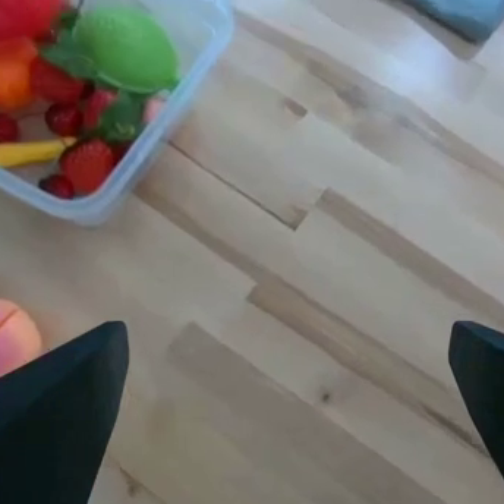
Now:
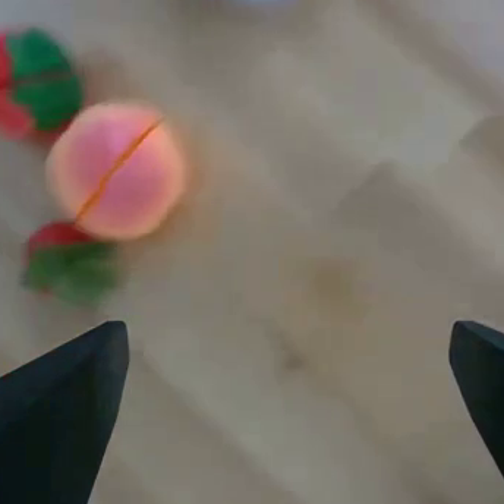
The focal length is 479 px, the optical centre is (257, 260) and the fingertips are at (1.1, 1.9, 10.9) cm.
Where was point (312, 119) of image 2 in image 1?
[137, 297]
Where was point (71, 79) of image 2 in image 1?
out of view
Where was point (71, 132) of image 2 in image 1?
out of view
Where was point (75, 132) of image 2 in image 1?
out of view
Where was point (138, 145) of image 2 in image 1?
[0, 328]
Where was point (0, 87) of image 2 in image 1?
out of view
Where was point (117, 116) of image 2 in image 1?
out of view
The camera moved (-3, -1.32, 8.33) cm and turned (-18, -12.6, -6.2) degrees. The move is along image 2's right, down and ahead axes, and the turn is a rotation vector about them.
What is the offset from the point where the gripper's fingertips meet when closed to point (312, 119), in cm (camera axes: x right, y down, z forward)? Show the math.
In image 1: (137, 297)
Lens distortion: small
With the camera's turn undone = (137, 297) rotated by (18, 12.6, 6.2) degrees = (249, 138)
Disparity in x = 249 - 312 = -63 px
Pixels from centre = 249 - 257 = -8 px
Depth = (focal length * move right - pixels from centre * move ahead) / disparity = (479 * (-3) - (-8) * 8.33) / (-63) = (-1437 - (-66.64)) / (-63) = -1370.36 / (-63) = 21.8 cm
Right of the camera = (x - centre x) * depth / focal length = (312 - 257) * 21.8 / 479 = 2.5 cm
Down from the camera = (y - centre y) * depth / focal length = (119 - 260) * 21.8 / 479 = -6.4 cm
Offset = (right, down, depth) - fingertips = (2.5, -6.4, 21.8) - (1.1, 1.9, 10.9) = (1.4, -8.3, 10.9) cm
Would closing now pinch that exact spot? no
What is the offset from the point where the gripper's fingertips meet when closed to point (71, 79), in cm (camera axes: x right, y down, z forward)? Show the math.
In image 1: out of view, so can't triangulate
Estimated depth ~ 19.5 cm
Right of the camera = (x - centre x) * depth / focal length = (71 - 257) * 19.5 / 479 = -7.6 cm
Down from the camera = (y - centre y) * depth / focal length = (79 - 260) * 19.5 / 479 = -7.4 cm
Offset = (right, down, depth) - fingertips = (-7.6, -7.4, 19.5) - (1.1, 1.9, 10.9) = (-8.7, -9.3, 8.6) cm
Would closing now pinch that exact spot? no
